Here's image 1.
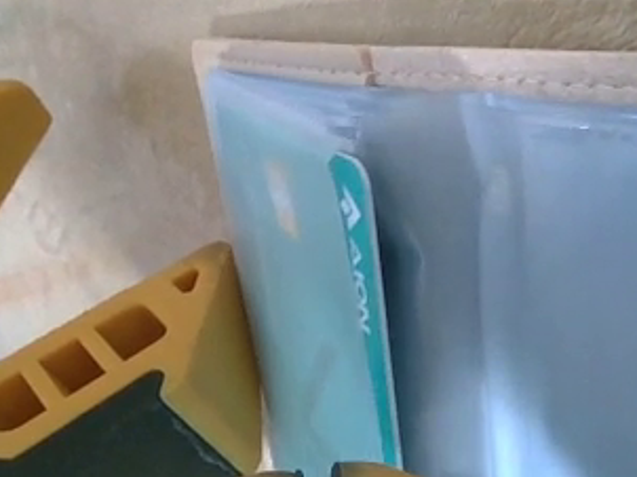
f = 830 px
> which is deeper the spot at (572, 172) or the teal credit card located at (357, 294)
I'd go with the teal credit card located at (357, 294).
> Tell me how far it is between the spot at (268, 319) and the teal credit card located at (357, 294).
About 3.3 centimeters.
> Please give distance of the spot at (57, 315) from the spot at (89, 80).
approx 13.6 centimeters
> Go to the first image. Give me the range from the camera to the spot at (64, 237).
28.8 centimeters from the camera.
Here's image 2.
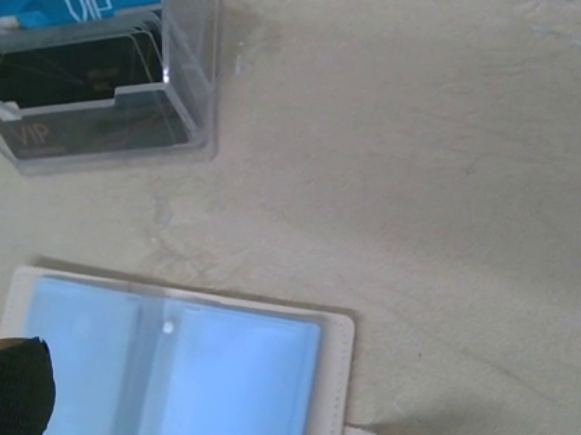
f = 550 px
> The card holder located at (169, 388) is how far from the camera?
23.5 centimeters.
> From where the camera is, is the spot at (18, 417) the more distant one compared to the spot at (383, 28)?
no
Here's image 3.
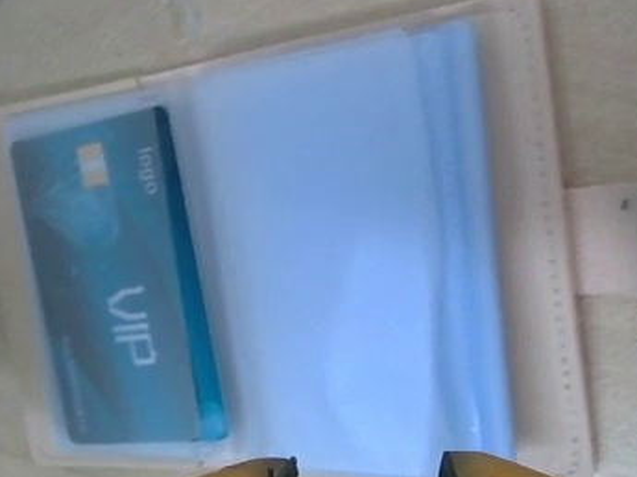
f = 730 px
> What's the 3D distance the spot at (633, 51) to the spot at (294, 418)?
The distance is about 11.3 centimeters.
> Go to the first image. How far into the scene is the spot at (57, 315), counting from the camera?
It's 33.0 centimeters away.
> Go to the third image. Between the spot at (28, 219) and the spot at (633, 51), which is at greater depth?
Looks like the spot at (28, 219).
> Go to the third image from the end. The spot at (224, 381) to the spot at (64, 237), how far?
~16.4 centimeters
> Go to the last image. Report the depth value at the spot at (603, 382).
Looks like 14.9 centimeters.
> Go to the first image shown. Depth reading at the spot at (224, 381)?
14.3 centimeters or so.
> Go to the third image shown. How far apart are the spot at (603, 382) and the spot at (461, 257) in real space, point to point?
Looks like 3.9 centimeters.
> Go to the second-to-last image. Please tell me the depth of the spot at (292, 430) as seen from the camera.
Its depth is about 22.0 centimeters.
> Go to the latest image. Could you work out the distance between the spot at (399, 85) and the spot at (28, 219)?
Around 11.6 centimeters.
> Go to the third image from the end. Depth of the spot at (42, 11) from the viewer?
Roughly 24.0 centimeters from the viewpoint.
